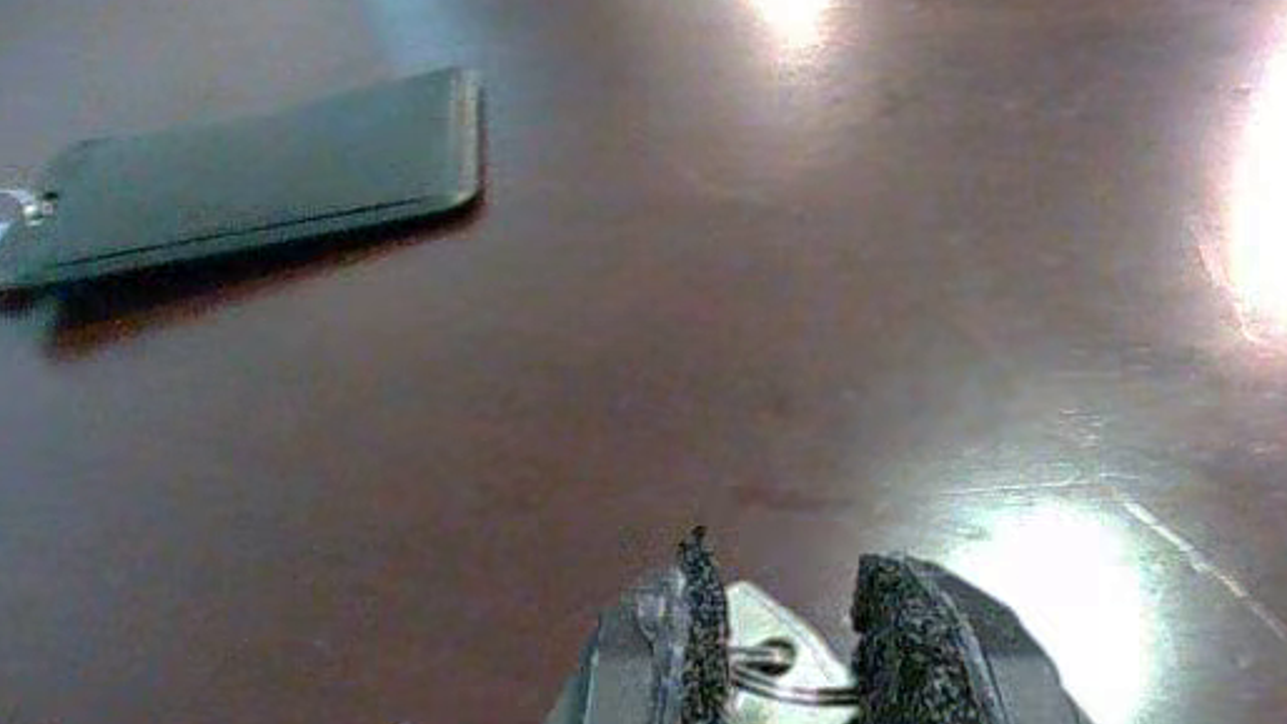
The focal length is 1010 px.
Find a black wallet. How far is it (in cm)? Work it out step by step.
Position in the image: (384, 154)
Edges: (5, 229), (479, 134)
Size in pixels = sqrt((479 - 5)^2 + (229 - 134)^2) = 483 px
True size ≈ 11.1 cm
Distance from the camera = focal length * true size / size in pixels = 1010 * 11.1 / 483 = 23.2 cm
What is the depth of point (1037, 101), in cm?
19.6
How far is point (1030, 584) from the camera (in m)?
0.13
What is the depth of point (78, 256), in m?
0.21
